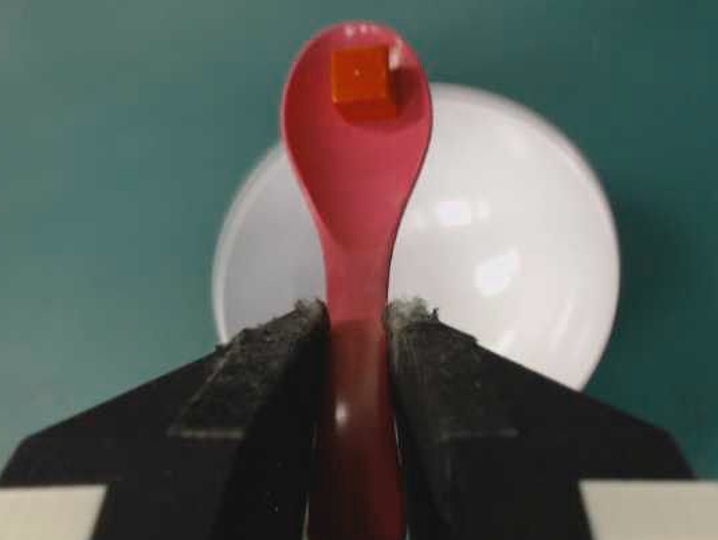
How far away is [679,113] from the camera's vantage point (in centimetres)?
41.0

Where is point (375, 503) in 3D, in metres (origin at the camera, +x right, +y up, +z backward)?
(0.003, -0.039, -0.146)

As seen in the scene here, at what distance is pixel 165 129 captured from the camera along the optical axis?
46.0 cm

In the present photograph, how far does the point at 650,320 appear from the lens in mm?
372

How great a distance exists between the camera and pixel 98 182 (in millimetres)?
454

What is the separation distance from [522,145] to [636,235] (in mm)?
75

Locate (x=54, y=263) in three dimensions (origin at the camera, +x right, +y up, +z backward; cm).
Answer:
(-15.2, 0.3, -43.8)

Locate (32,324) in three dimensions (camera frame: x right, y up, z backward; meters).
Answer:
(-0.159, -0.027, -0.426)

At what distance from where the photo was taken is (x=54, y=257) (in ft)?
1.44

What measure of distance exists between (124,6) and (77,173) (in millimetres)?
110

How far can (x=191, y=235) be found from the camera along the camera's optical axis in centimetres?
43.1

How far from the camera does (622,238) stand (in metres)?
0.39

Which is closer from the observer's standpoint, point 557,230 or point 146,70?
point 557,230

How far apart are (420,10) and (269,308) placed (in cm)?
19.4

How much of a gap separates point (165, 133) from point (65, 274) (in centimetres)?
9.0

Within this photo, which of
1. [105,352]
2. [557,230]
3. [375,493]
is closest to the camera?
[375,493]

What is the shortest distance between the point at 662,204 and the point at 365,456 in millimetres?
285

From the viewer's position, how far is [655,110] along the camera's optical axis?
1.356ft

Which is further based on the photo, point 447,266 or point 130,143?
point 130,143

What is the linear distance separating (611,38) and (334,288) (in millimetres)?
322

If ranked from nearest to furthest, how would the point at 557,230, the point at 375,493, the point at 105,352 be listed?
the point at 375,493 < the point at 557,230 < the point at 105,352

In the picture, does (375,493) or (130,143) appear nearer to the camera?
(375,493)

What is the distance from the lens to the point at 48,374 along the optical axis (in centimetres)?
41.3
